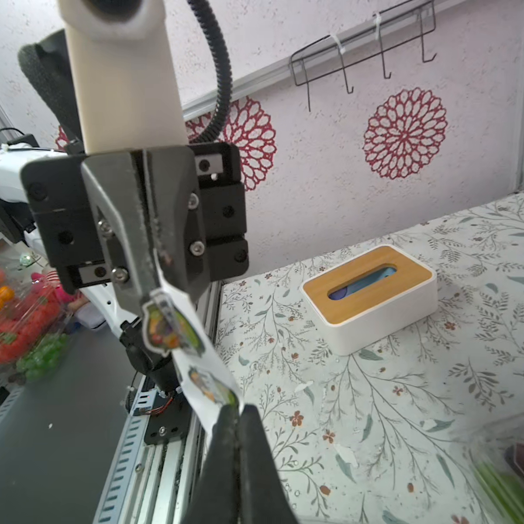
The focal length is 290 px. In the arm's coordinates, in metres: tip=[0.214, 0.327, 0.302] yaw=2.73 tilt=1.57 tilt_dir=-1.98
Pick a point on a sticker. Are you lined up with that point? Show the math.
Sticker: at (215, 391)
Going straight down, the gripper lands at: (241, 423)
Error right in the picture ≈ -0.004 m
Error up in the picture ≈ 0.002 m
Picture right, in the arm's axes = (cos(yaw), sin(yaw)) = (cos(2.73), sin(2.73)) = (-0.916, 0.400)
Picture up, in the arm's axes = (-sin(yaw), cos(yaw)) = (-0.400, -0.916)
Move = error right × picture right + error up × picture up = -0.004 × (-0.916, 0.400) + 0.002 × (-0.400, -0.916) = (0.003, -0.003) m
Target = tip + move = (0.214, 0.327) + (0.003, -0.003) = (0.217, 0.324) m
Length of the move = √(0.003² + (-0.003)²) = 0.004 m
Lined up (within 0.02 m)? 0.004 < 0.02, so yes
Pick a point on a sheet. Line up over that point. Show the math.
Sheet: at (182, 346)
Going straight down, the gripper lands at: (241, 423)
Error right in the picture ≈ -0.007 m
Error up in the picture ≈ 0.004 m
Picture right, in the arm's axes = (cos(yaw), sin(yaw)) = (cos(2.73), sin(2.73)) = (-0.916, 0.400)
Picture up, in the arm's axes = (-sin(yaw), cos(yaw)) = (-0.400, -0.916)
Move = error right × picture right + error up × picture up = -0.007 × (-0.916, 0.400) + 0.004 × (-0.400, -0.916) = (0.005, -0.006) m
Target = tip + move = (0.214, 0.327) + (0.005, -0.006) = (0.219, 0.321) m
Length of the move = √(0.005² + (-0.006)²) = 0.008 m
Lined up before moving (within 0.02 m)? 0.008 < 0.02, so yes
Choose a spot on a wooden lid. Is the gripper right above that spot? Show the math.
Wooden lid: at (368, 295)
Going straight down, the gripper lands at: (241, 423)
Error right in the picture ≈ 0.128 m
Error up in the picture ≈ 0.310 m
Picture right, in the arm's axes = (cos(yaw), sin(yaw)) = (cos(2.73), sin(2.73)) = (-0.916, 0.400)
Picture up, in the arm's axes = (-sin(yaw), cos(yaw)) = (-0.400, -0.916)
Move = error right × picture right + error up × picture up = 0.128 × (-0.916, 0.400) + 0.310 × (-0.400, -0.916) = (-0.241, -0.233) m
Target = tip + move = (0.214, 0.327) + (-0.241, -0.233) = (-0.027, 0.094) m
Length of the move = √((-0.241)² + (-0.233)²) = 0.335 m
Lined up (within 0.02 m)? 0.335 ≥ 0.02, so no
